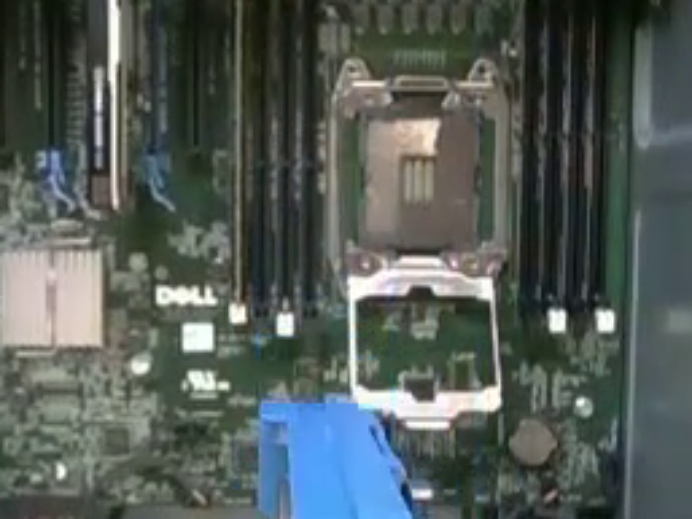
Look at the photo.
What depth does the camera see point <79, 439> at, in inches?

18.4 in

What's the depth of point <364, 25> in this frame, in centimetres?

46.5 cm

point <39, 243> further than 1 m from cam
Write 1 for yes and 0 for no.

0

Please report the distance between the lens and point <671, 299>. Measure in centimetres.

43.5 cm

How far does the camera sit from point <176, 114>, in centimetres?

46.3 cm

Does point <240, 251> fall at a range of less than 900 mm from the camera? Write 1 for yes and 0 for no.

1

